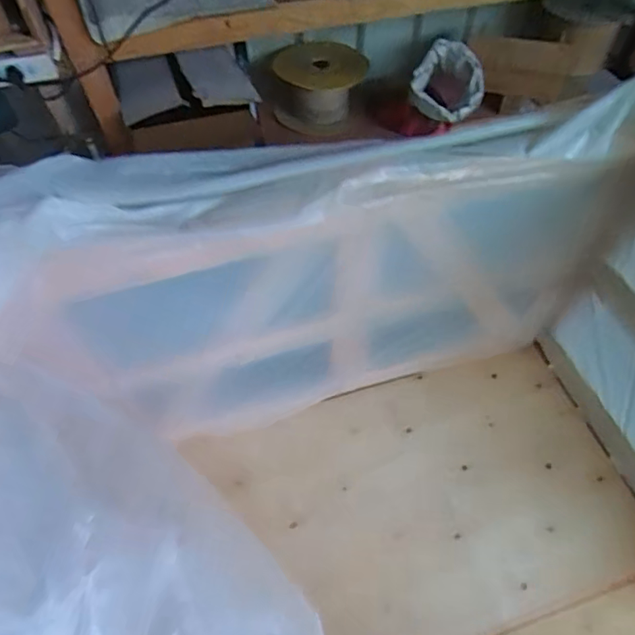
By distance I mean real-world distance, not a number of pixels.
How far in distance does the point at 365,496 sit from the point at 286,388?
29.3cm

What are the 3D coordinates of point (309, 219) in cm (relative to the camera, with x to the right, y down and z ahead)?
(-1.0, -12.6, 63.1)

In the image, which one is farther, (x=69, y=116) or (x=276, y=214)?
(x=69, y=116)

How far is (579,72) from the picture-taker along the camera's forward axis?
1548 mm

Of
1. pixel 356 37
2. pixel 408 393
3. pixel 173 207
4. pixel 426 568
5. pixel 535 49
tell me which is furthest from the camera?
pixel 356 37

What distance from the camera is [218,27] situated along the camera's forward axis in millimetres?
1190

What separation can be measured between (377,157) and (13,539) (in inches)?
22.83

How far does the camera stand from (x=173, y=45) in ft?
3.755

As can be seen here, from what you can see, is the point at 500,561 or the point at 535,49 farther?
the point at 535,49

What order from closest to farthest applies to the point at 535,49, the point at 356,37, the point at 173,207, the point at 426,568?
the point at 173,207 → the point at 426,568 → the point at 535,49 → the point at 356,37

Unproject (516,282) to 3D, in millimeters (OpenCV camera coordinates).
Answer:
(410, -73, 1006)

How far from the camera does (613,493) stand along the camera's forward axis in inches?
41.63

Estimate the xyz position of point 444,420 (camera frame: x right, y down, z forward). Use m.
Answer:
(0.297, 0.241, 1.143)

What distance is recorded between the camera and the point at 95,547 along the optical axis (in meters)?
0.396

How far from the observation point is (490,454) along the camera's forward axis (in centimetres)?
109.9

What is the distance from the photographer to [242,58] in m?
1.443

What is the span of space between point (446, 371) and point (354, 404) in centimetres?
24.5

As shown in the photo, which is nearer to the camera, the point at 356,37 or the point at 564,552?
the point at 564,552

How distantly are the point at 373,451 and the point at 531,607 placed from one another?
0.412 meters

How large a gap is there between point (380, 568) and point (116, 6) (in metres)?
1.502

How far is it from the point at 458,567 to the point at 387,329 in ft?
1.616

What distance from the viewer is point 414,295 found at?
0.951 m

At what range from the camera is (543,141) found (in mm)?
706
